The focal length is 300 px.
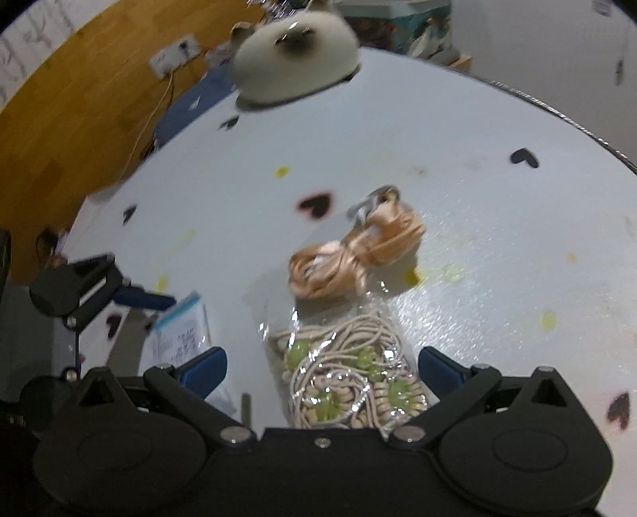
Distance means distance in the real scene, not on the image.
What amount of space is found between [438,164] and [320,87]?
201mm

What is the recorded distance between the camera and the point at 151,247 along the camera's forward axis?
0.917 feet

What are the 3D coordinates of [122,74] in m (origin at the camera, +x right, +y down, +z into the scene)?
(-0.641, -0.637, 0.601)

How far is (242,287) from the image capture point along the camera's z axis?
0.225 metres

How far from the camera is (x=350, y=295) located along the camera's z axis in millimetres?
174

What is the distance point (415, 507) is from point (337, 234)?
0.659ft

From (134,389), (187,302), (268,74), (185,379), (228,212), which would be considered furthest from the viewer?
(268,74)

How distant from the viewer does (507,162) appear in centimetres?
21.4

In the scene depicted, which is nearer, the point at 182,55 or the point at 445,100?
the point at 445,100

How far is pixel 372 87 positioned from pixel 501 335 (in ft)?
1.021

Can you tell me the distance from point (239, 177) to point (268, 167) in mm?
33

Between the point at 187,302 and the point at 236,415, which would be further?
the point at 187,302

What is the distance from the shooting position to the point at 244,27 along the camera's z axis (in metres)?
0.256

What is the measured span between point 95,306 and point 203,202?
0.527ft

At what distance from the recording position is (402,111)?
0.894 ft

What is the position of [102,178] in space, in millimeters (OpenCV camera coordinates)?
(-773, -339, 774)

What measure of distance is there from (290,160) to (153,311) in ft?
0.625

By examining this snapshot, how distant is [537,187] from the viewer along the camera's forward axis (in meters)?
0.196

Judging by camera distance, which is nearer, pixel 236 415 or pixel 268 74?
pixel 236 415

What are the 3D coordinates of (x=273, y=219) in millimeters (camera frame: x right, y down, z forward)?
(-44, -48, 247)

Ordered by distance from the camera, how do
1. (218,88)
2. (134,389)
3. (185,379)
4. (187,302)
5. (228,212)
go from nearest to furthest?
(134,389) → (185,379) → (187,302) → (228,212) → (218,88)

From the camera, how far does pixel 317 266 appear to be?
177 mm

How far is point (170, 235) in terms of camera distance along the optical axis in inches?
10.94
